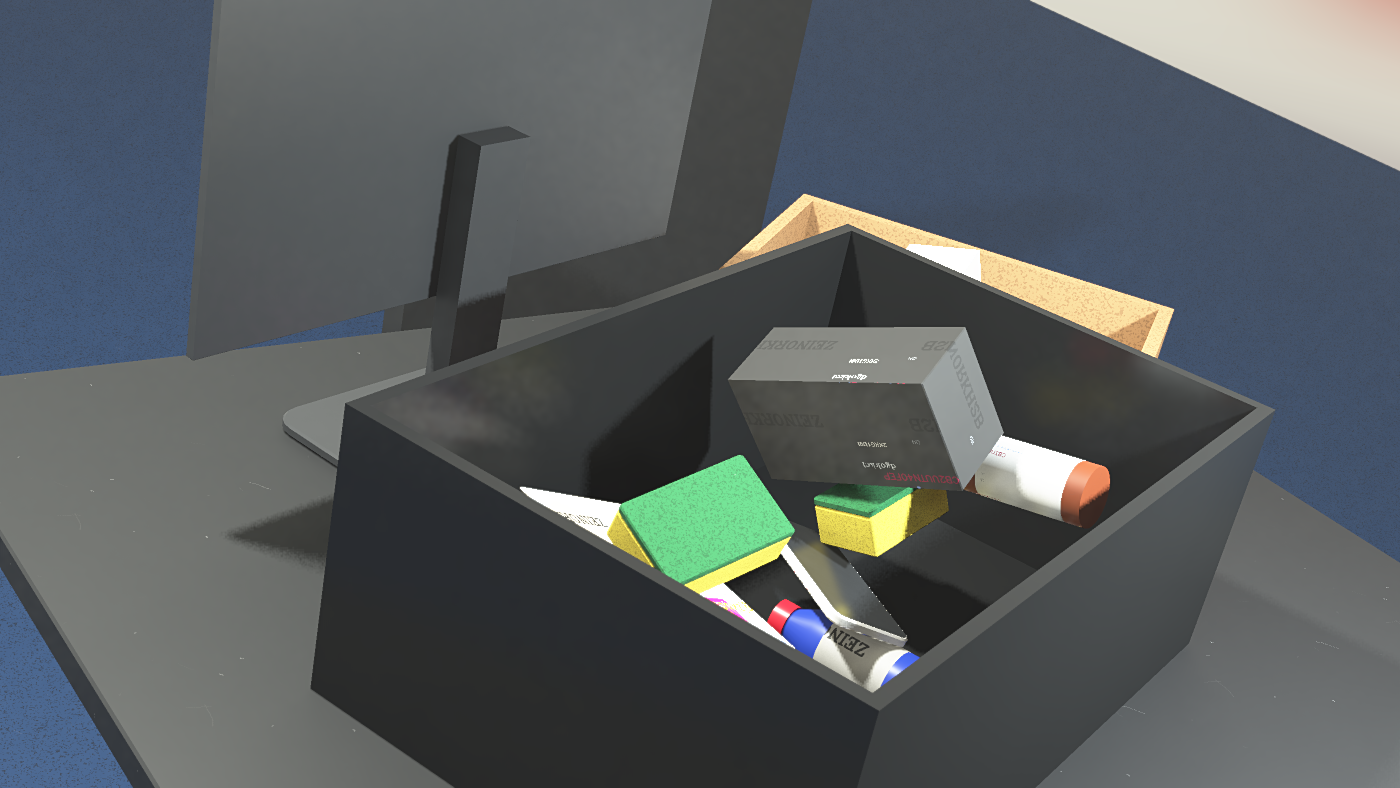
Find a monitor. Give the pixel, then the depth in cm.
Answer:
(425, 162), 144.9 cm

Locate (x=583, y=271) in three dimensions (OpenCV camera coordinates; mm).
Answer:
(-181, -190, 2902)

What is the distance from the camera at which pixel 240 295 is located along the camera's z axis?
1358mm

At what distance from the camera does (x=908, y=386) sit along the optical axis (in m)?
1.319

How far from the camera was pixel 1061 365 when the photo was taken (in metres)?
1.530

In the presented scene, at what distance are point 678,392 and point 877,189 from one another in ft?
11.499

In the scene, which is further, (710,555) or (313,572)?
(313,572)

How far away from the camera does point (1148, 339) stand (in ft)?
5.898

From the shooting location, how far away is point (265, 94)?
1.295 m

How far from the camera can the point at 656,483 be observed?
1518mm

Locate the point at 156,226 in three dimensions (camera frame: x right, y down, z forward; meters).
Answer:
(-1.116, -0.344, 3.838)

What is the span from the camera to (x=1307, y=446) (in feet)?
13.018

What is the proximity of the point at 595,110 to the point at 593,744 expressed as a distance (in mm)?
650

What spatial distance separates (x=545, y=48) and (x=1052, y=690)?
64.7 cm

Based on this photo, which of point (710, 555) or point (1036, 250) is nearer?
point (710, 555)

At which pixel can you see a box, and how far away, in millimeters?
(868, 406), 1355 millimeters

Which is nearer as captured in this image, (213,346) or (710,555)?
(710,555)

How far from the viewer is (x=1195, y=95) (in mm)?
6439

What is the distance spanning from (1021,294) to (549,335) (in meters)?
0.751
